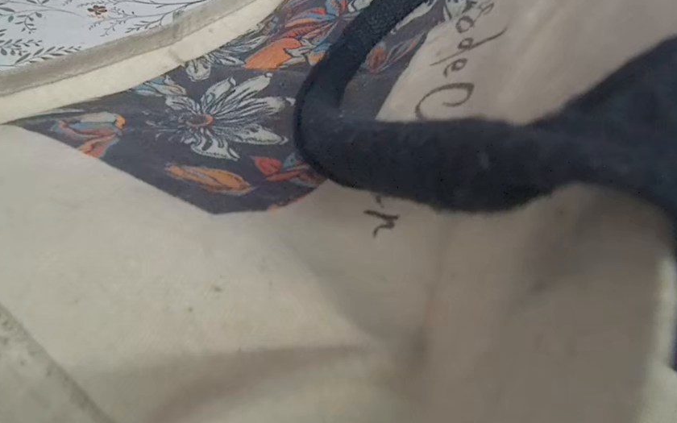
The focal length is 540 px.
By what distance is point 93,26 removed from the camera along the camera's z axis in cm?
39.9

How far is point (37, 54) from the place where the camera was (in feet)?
1.201

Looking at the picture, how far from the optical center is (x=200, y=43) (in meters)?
0.284

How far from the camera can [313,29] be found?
9.86 inches
